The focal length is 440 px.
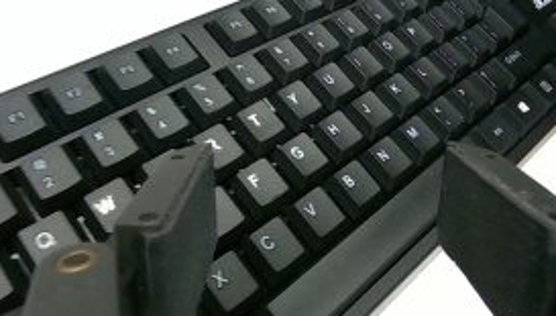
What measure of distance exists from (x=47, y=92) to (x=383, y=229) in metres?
0.12

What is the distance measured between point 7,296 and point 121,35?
0.12 metres

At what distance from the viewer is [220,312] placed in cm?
12.8

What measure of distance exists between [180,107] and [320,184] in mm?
57

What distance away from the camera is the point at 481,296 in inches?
3.49

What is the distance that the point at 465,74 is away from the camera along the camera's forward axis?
0.20 m

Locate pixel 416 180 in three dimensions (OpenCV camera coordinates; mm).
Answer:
(52, 8, 165)

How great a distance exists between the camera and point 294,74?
17.5 centimetres

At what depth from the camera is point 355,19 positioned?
19.6 centimetres

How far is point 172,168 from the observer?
0.09 meters

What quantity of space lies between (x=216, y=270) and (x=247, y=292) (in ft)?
0.04

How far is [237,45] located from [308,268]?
0.09 m

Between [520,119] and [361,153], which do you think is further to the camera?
[520,119]

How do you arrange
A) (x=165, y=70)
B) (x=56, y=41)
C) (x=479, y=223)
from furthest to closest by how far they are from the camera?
(x=56, y=41), (x=165, y=70), (x=479, y=223)

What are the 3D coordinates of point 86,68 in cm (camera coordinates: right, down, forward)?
(-6.7, -3.1, 15.5)

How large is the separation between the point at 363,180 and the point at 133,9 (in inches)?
5.09

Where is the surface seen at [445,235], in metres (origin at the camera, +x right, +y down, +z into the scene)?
(0.040, 0.019, 0.106)

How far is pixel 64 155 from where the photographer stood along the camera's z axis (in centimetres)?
13.7

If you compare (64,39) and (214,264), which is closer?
(214,264)

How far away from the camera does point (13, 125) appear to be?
0.14 meters

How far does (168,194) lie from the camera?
0.08 meters

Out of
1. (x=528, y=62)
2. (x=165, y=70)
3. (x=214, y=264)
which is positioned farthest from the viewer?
(x=528, y=62)
